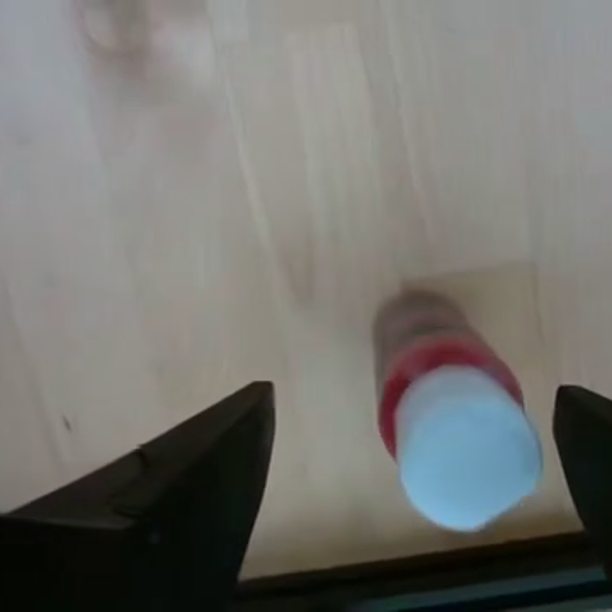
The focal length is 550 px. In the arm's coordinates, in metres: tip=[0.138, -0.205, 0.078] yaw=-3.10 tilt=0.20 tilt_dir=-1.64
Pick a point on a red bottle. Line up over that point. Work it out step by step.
Red bottle: at (451, 424)
Where the gripper would land: (413, 407)
Offset right in the picture ≈ 0.006 m
Offset up in the picture ≈ 0.000 m
Picture right, in the arm's axes = (cos(yaw), sin(yaw)) = (cos(-3.10), sin(-3.10)) = (-0.999, -0.042)
Picture up, in the arm's axes = (-sin(yaw), cos(yaw)) = (0.042, -0.999)
Move = offset right × picture right + offset up × picture up = 0.006 × (-0.999, -0.042) + 0.000 × (0.042, -0.999) = (-0.006, 0.000) m
New position = tip + move = (0.138, -0.205) + (-0.006, 0.000) = (0.132, -0.205) m
Length of the move = √((-0.006)² + 0.000²) = 0.006 m
Lined up before moving (within 0.02 m)? 0.006 < 0.02, so yes
